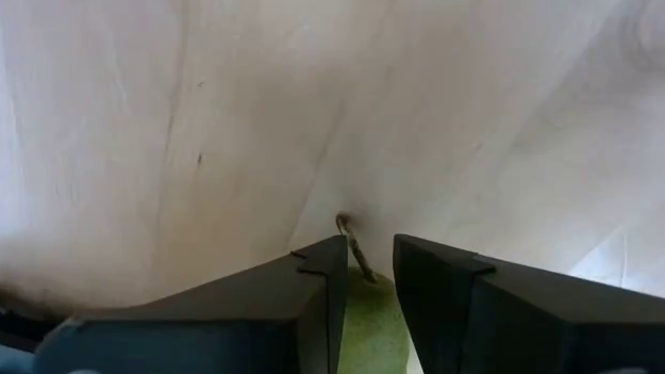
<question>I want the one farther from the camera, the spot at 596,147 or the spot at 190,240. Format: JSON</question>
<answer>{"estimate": "spot at 190,240"}</answer>
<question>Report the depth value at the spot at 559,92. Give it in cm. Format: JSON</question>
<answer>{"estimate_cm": 8.7}</answer>
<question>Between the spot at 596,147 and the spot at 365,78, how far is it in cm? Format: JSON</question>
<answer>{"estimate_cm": 6.7}</answer>
